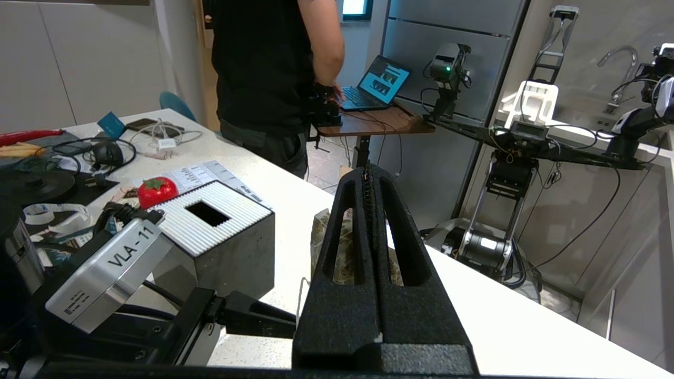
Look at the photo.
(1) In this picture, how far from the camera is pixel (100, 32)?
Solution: Looks like 1.813m.
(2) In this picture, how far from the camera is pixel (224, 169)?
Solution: Looks like 0.906m.
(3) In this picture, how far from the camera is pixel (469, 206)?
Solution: Looks like 1.693m.
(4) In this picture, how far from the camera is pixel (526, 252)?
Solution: Looks like 1.643m.
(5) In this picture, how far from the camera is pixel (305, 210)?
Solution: Looks like 0.779m.
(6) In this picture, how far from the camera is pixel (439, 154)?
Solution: Looks like 1.693m.
